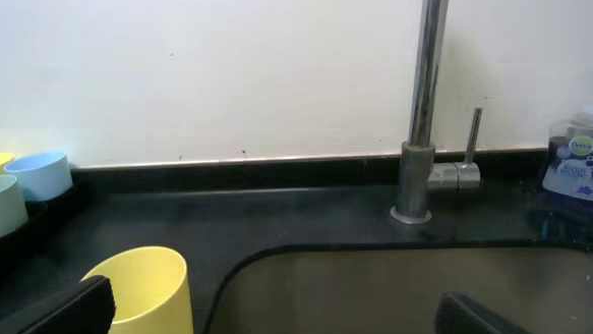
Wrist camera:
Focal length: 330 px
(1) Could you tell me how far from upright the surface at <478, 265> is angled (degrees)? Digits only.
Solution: 41
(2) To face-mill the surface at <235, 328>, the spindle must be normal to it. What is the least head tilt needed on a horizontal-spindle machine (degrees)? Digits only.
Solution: 27
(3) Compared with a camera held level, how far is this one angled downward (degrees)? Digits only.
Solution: 25
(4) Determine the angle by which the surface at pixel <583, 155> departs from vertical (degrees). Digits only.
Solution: 1
